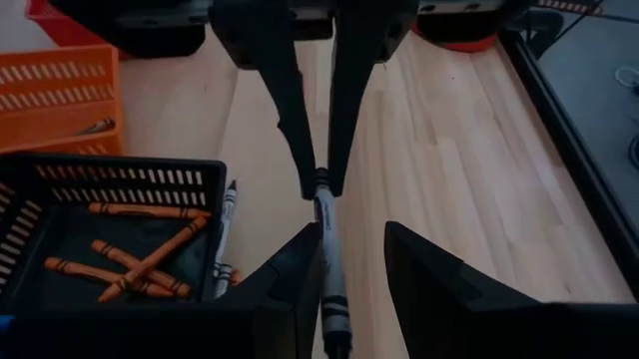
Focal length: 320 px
Camera distance of the spot at (559, 265)? Tell me briefly. Answer: About 0.296 meters.
Camera distance of the spot at (193, 294)? Tell me briefly. Answer: About 0.233 meters.
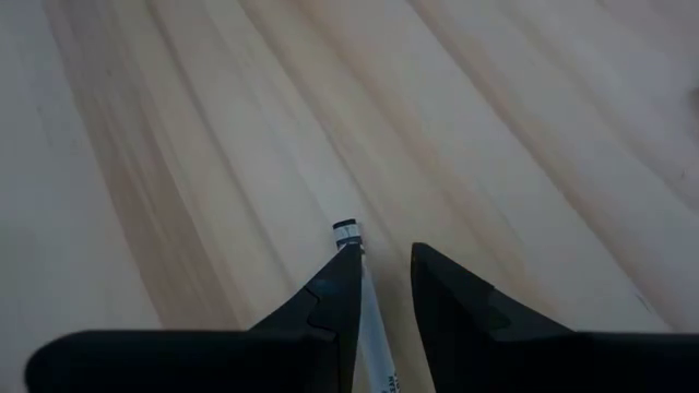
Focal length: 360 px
Camera distance of the spot at (455, 373)? Tell me briefly. Answer: About 0.072 meters.
Camera distance of the spot at (98, 323)? Tell me briefly. Answer: About 0.134 meters.
